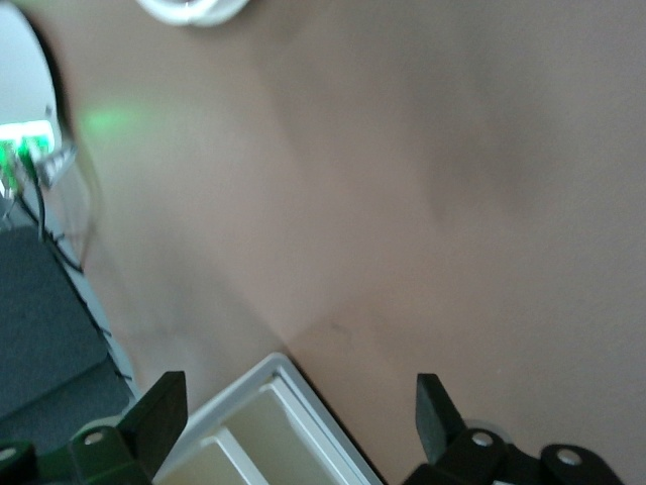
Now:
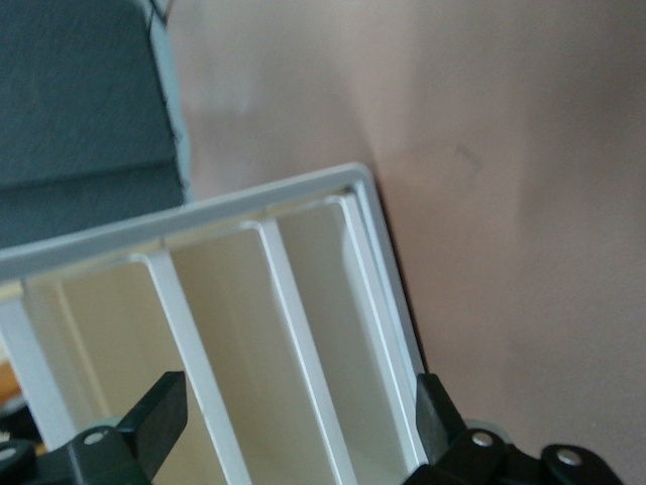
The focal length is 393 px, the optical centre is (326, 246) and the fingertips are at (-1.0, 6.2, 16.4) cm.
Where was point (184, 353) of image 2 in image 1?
out of view
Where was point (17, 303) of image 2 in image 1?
out of view
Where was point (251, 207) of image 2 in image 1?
[205, 428]
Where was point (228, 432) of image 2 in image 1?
out of view
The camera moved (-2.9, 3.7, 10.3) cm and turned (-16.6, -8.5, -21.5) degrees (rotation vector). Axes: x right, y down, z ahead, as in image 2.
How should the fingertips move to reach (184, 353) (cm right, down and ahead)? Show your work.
Same point in image 1: out of view, so can't triangulate
Estimated depth ≈ 20.4 cm
Right of the camera = (x - centre x) · depth / focal length = (184 - 326) · 20.4 / 393 = -7.4 cm
Down from the camera = (y - centre y) · depth / focal length = (353 - 246) · 20.4 / 393 = 5.6 cm
Offset = (right, down, depth) - fingertips = (-7.4, 5.6, 20.4) - (-1.0, 6.2, 16.4) = (-6.4, -0.6, 4.0) cm
If I closed now, would that point be between the fingertips? no
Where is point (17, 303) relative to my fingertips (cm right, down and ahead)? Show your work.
Same point in image 1: out of view, so can't triangulate
Estimated depth ≈ 16.9 cm
Right of the camera = (x - centre x) · depth / focal length = (17 - 326) · 16.9 / 393 = -13.3 cm
Down from the camera = (y - centre y) · depth / focal length = (303 - 246) · 16.9 / 393 = 2.5 cm
Offset = (right, down, depth) - fingertips = (-13.3, 2.5, 16.9) - (-1.0, 6.2, 16.4) = (-12.3, -3.7, 0.5) cm
If I closed now, would that point be between the fingertips? no
